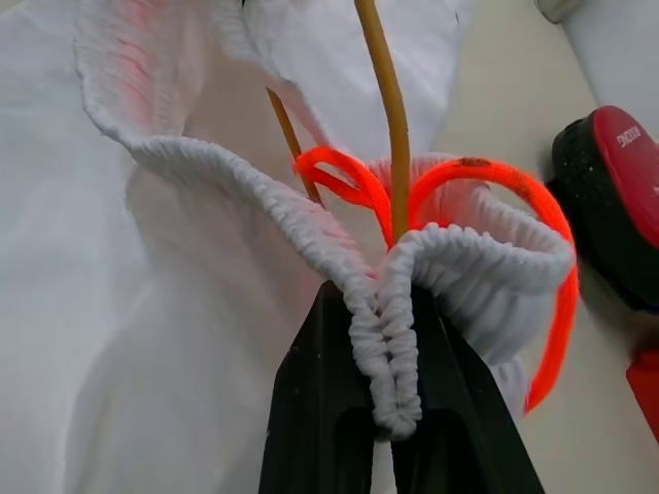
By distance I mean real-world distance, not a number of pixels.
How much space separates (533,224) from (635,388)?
1.371ft

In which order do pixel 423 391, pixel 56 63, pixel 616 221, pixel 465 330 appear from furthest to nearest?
1. pixel 616 221
2. pixel 56 63
3. pixel 465 330
4. pixel 423 391

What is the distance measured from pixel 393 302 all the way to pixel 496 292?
21 mm

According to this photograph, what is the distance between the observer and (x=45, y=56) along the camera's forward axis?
20.1 centimetres

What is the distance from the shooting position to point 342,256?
0.236 feet

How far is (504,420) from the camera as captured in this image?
5.7 cm

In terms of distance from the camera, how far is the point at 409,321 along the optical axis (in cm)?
6.2

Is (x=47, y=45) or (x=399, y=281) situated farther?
(x=47, y=45)

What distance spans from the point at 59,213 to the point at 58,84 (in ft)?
0.230

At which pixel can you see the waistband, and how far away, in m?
(386, 360), 0.060 m

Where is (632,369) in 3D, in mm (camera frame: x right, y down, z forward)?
(291, 114, 385)

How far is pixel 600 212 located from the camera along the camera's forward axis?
346mm

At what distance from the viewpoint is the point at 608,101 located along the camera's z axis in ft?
1.800

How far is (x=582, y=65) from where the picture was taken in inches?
22.45

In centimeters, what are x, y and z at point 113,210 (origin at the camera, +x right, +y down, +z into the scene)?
(-9.9, -1.9, 18.9)

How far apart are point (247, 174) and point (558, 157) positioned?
0.401m

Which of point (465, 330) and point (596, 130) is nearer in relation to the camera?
point (465, 330)

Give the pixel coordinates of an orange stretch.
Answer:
[535, 191]

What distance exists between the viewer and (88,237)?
7.12 inches
